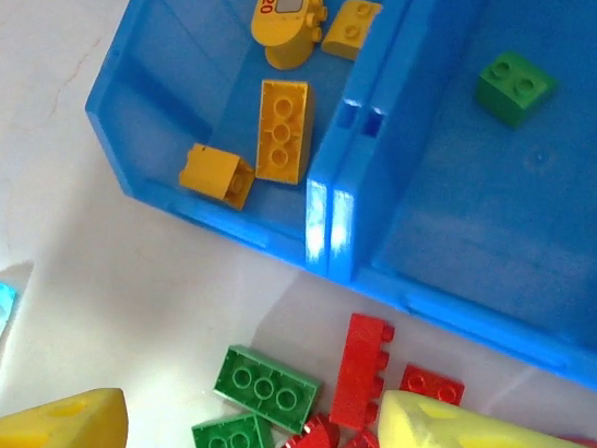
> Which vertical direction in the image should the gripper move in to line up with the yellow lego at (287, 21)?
up
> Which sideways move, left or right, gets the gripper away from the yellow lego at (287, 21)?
left
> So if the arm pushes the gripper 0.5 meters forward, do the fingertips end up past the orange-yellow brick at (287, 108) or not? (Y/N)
Y
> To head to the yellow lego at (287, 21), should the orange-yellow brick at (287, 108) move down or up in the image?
up
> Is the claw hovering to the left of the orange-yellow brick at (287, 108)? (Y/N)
Y
